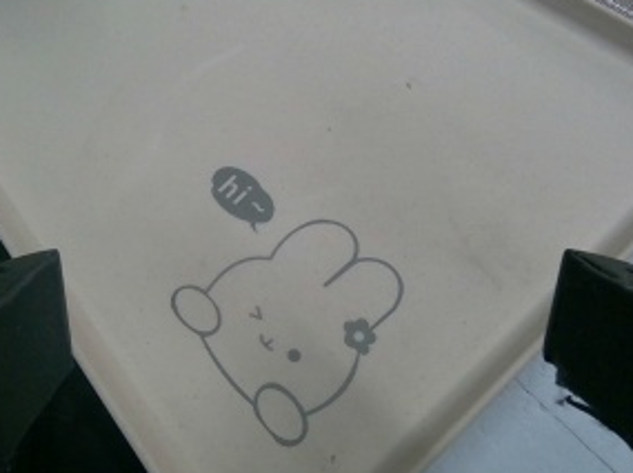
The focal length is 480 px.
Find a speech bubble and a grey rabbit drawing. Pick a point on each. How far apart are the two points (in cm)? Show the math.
Speech bubble: at (243, 196), depth ≈ 19.7 cm
Grey rabbit drawing: at (292, 327), depth ≈ 17.1 cm
Offset across the image ≈ 5.2 cm
Depth offset = 19.7 - 17.1 = 2.6 cm
Distance = √(offset across the image² + depth offset²) = √(5.2² + 2.6²) = 5.8 cm
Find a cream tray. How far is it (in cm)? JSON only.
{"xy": [458, 138], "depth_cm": 20.3}
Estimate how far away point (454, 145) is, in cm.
20.1
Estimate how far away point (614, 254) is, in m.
0.17
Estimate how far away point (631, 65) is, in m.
0.21
